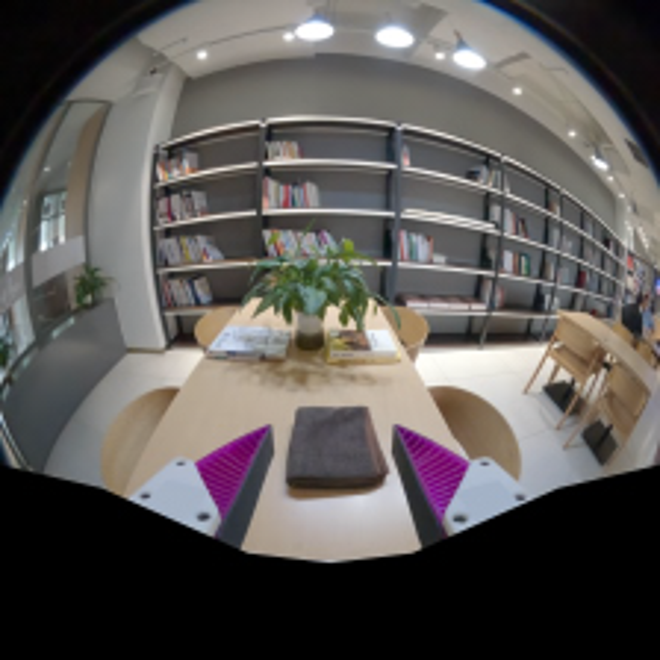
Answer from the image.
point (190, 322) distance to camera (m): 2.548
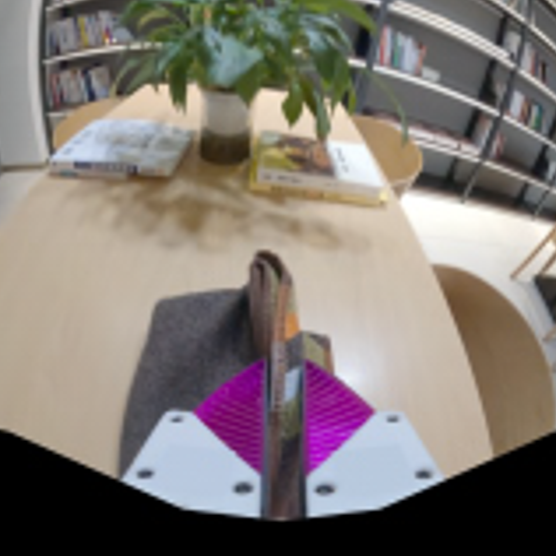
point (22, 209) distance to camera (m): 0.372
